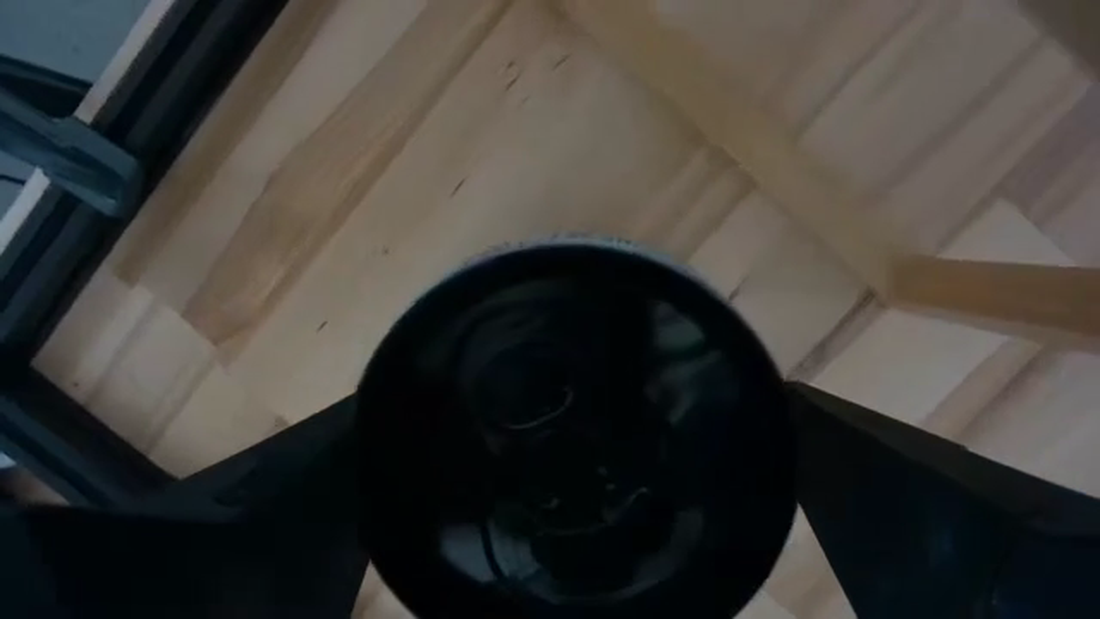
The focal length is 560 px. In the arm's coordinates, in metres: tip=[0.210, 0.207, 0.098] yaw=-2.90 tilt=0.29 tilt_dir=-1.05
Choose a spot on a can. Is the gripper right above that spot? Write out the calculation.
Can: at (576, 432)
Where the gripper would land: (605, 411)
Gap right in the picture ≈ -0.004 m
Gap up in the picture ≈ 0.004 m
Picture right, in the arm's axes = (cos(yaw), sin(yaw)) = (cos(-2.90), sin(-2.90)) = (-0.971, -0.239)
Picture up, in the arm's axes = (-sin(yaw), cos(yaw)) = (0.239, -0.971)
Move = gap right × picture right + gap up × picture up = -0.004 × (-0.971, -0.239) + 0.004 × (0.239, -0.971) = (0.005, -0.003) m
Target = tip + move = (0.210, 0.207) + (0.005, -0.003) = (0.215, 0.204) m
Length of the move = √(0.005² + (-0.003)²) = 0.006 m
Lined up (within 0.02 m)? 0.006 < 0.02, so yes
